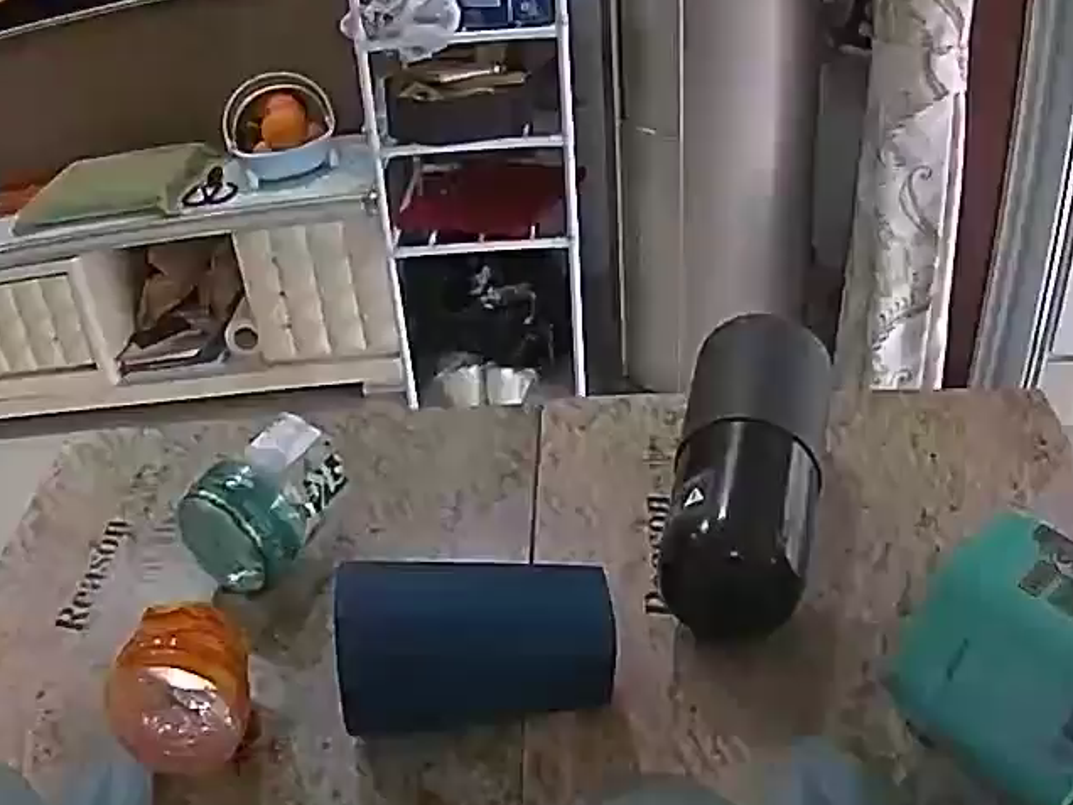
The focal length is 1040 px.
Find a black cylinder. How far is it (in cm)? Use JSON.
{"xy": [731, 569], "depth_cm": 45.0}
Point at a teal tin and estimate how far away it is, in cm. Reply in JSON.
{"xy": [1031, 653], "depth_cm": 35.1}
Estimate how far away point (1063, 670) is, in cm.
34.2
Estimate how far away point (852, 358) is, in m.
1.702
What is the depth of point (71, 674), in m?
0.491
